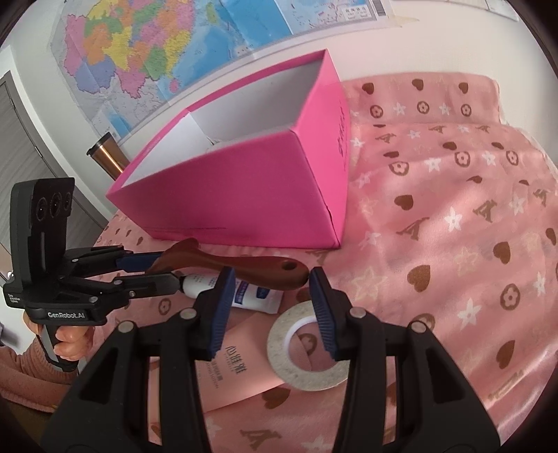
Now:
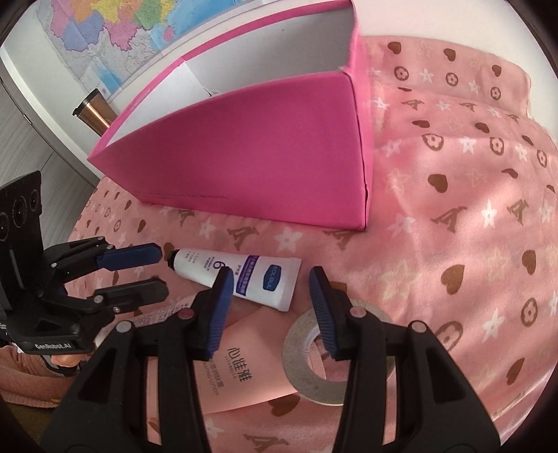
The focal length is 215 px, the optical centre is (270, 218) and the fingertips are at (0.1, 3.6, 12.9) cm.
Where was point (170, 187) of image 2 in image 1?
[179, 223]
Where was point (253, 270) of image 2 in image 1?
[248, 285]
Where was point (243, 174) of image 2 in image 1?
[237, 207]
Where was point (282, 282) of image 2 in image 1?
[272, 291]
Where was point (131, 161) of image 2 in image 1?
[143, 201]
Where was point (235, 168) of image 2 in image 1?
[231, 203]
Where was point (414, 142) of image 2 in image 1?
[381, 172]
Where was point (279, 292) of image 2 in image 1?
[269, 299]
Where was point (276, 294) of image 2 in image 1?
[266, 301]
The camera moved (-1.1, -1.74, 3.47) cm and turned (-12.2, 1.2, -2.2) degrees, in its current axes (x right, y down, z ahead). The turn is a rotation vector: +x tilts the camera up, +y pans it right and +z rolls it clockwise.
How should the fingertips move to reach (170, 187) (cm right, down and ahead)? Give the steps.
Same point in image 1: (179, 223)
Lens distortion: too large to triangulate
Depth by eye ≈ 17.1 cm
Right of the camera ≈ -8.7 cm
Down from the camera ≈ -2.7 cm
From the fingertips = (right, down, depth) - fingertips = (-8.7, -2.7, 17.1) - (0.1, 3.6, 12.9) = (-8.8, -6.3, 4.2) cm
Would the fingertips close on that exact spot? no
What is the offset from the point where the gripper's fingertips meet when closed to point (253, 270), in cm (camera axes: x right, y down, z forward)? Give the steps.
Same point in image 1: (248, 285)
Lens distortion: small
Corrected for the turn = (248, 285) rotated by (12.2, -1.2, 2.2) degrees = (243, 236)
Shift in y = 236 - 270 = -34 px
Pixels from centre = 236 - 218 = 18 px
Depth = (focal length · move down - pixels from centre · move ahead) / shift = (215 · (-1.74) - 18 · 3.47) / (-34) = (-374.1 - 62.46) / (-34) = -436.56 / (-34) = 12.8 cm
Right of the camera = (x - centre x) · depth / focal length = (253 - 270) · 12.8 / 215 = -1.0 cm
Down from the camera = (y - centre y) · depth / focal length = (270 - 218) · 12.8 / 215 = 3.1 cm
From the fingertips = (right, down, depth) - fingertips = (-1.0, 3.1, 12.8) - (0.1, 3.6, 12.9) = (-1.1, -0.5, -0.1) cm
Would the fingertips close on that exact spot? yes
